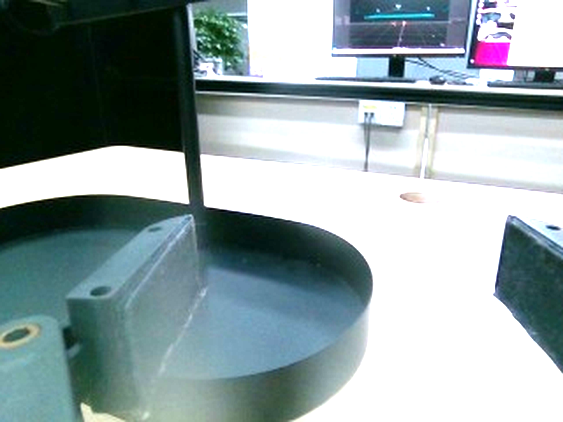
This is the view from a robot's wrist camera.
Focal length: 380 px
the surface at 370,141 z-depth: 145 centimetres
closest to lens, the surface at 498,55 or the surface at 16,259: The surface at 16,259
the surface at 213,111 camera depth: 173 centimetres
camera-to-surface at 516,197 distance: 43 centimetres
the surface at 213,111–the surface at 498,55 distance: 120 centimetres
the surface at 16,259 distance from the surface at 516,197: 49 centimetres
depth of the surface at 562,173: 115 centimetres
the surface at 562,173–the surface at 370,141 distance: 65 centimetres
